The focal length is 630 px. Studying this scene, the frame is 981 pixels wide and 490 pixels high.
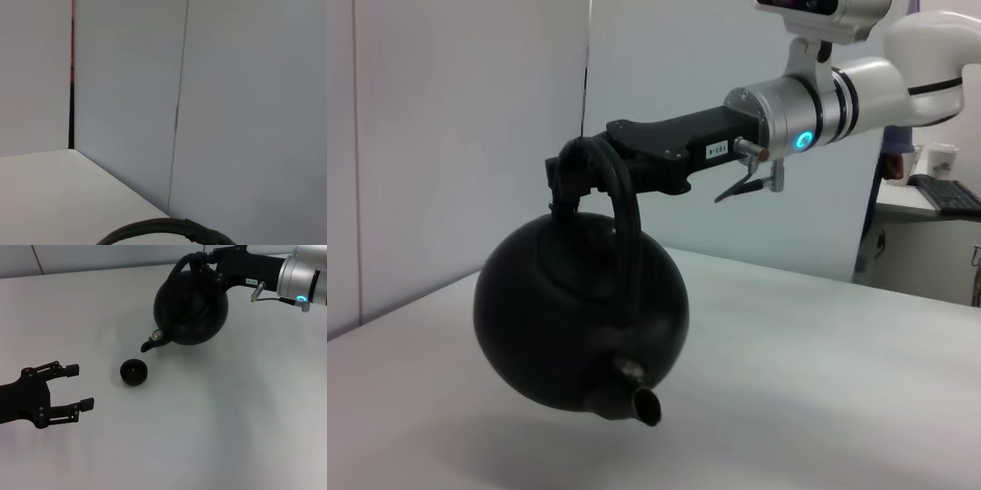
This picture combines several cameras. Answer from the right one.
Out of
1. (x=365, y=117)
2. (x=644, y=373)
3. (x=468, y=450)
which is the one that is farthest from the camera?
(x=365, y=117)

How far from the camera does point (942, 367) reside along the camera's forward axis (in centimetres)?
60.1

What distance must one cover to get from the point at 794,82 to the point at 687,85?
1.386 ft

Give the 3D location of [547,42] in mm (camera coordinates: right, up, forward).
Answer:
(-131, 249, 785)

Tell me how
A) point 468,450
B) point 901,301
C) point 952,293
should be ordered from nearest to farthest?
point 468,450
point 901,301
point 952,293

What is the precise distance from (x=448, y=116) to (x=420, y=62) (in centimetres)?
6.5

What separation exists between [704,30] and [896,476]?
1.973 feet

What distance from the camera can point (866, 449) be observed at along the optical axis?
0.455 m

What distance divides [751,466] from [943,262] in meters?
1.816

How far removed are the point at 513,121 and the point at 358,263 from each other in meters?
0.266

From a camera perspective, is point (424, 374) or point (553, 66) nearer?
point (424, 374)

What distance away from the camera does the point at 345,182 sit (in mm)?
531

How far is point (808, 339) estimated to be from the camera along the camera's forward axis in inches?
24.89

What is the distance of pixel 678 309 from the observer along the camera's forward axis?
0.368 m

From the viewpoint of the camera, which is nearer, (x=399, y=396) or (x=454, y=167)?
(x=399, y=396)

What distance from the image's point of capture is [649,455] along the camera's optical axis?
16.56 inches

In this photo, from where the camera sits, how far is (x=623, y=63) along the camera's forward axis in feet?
2.888

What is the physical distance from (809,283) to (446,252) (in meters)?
0.439

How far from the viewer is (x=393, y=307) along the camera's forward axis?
0.619 m

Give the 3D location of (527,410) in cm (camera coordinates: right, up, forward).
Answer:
(-9.2, -12.0, 46.0)

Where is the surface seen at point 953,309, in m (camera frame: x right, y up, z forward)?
(0.351, -0.076, 0.755)

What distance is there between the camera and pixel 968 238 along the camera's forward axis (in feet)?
6.594

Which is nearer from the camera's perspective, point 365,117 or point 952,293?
point 365,117
